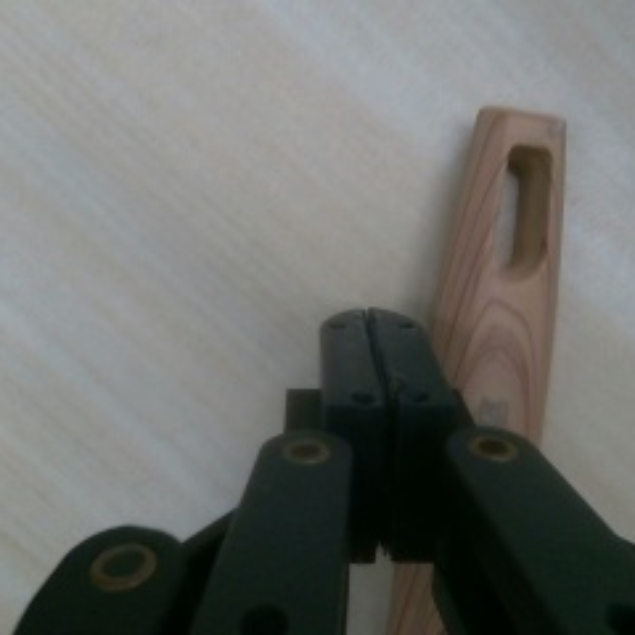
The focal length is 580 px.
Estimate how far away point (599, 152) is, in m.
0.11
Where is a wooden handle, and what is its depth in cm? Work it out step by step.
Location: (496, 308)
Opposite edges: (446, 267), (557, 278)
Apparent span = sqrt((557 - 446)^2 + (278 - 267)^2) = 112 px
Actual span: about 2.0 cm
Distance from the camera = focal length * actual span / apparent span = 580 * 2.0 / 112 = 10.4 cm
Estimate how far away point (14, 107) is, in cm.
11.9
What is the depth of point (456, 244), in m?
0.11
